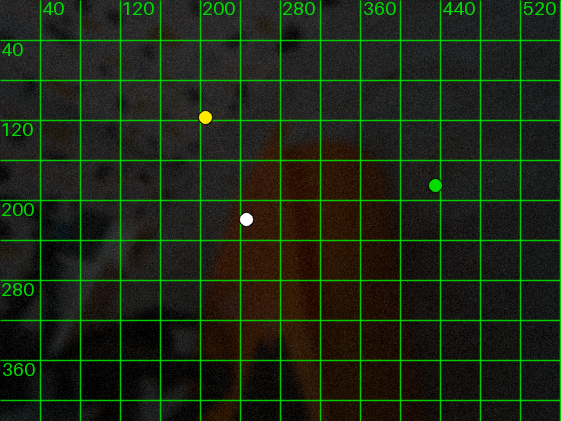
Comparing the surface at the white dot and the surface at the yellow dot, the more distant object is the surface at the yellow dot.
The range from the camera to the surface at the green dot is 18.3 centimetres.
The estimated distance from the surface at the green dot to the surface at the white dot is 13.5 centimetres.
